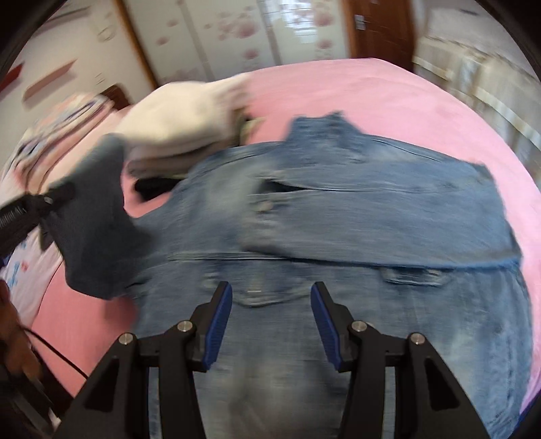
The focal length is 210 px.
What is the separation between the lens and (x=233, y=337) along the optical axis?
18.8 cm

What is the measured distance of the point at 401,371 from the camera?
56mm

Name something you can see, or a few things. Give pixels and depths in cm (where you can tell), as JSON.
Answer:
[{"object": "patterned pillow", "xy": [64, 111]}, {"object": "floral wardrobe", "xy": [236, 30]}, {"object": "pink bed sheet", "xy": [388, 101], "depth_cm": 42.4}]

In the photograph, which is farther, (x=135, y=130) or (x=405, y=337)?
(x=135, y=130)

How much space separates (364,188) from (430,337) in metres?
0.207

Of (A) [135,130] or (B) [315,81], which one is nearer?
(A) [135,130]

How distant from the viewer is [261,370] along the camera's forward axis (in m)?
0.163

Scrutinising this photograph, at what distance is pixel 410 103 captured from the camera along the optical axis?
1.317 ft

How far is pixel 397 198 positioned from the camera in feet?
0.784

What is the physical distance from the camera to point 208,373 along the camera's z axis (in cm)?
16.8

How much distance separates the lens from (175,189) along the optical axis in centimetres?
34.4

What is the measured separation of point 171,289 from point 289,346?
156 millimetres

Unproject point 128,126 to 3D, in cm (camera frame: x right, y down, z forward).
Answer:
(-28.2, -21.1, 30.0)

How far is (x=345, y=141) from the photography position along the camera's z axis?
0.320m

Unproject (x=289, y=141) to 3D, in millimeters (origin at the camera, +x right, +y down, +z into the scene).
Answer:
(33, -164, 345)

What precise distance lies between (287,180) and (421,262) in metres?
0.205

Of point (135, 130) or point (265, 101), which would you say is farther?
point (265, 101)

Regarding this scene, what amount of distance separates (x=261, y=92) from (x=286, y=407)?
0.871 metres
